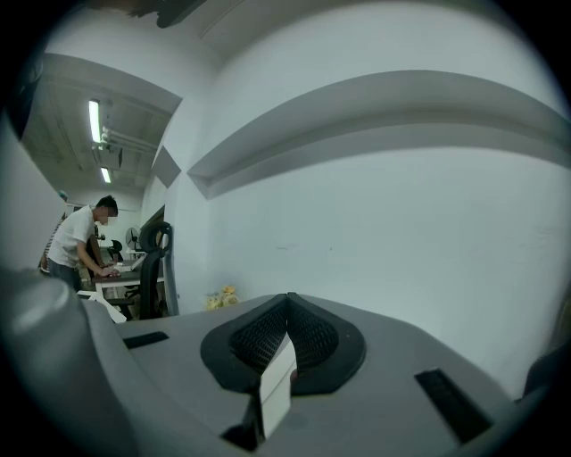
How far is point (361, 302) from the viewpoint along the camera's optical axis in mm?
334

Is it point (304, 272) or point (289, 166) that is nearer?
point (304, 272)

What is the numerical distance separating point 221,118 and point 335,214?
0.68m

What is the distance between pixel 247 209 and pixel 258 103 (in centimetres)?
42.1

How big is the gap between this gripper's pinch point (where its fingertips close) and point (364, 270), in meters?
0.33

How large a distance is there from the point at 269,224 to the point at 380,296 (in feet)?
1.43

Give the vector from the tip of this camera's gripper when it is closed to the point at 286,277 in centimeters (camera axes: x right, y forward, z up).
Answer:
(0.7, 35.5, -12.0)

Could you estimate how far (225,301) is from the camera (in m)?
0.44

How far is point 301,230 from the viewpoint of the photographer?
446 millimetres

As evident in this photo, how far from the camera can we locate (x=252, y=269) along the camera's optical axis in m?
0.55

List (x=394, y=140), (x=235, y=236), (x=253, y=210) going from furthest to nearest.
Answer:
(x=235, y=236)
(x=253, y=210)
(x=394, y=140)

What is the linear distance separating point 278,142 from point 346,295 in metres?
0.62

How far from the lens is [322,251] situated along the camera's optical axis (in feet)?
1.33

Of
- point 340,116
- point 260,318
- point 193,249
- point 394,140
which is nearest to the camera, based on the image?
point 260,318

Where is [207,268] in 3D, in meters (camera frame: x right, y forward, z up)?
(-0.482, 0.736, -0.244)

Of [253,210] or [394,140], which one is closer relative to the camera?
[394,140]

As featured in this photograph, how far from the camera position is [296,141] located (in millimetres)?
474

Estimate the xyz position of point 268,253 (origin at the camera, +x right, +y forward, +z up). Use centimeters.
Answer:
(-7.1, 50.8, -9.9)

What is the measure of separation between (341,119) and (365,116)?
84 millimetres

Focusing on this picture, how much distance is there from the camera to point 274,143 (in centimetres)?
51.4

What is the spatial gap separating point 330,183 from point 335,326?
41.1 cm

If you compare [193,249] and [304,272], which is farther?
[193,249]

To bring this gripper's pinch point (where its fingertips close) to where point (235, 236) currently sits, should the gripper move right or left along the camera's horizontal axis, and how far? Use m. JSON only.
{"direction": "left", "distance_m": 0.231}

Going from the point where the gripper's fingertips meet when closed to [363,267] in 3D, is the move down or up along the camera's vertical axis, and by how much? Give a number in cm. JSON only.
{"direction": "down", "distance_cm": 5.7}

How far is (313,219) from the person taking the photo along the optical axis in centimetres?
42.7

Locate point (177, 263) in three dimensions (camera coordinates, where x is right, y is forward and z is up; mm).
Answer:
(-603, 611, -196)

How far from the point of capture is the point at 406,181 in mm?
291
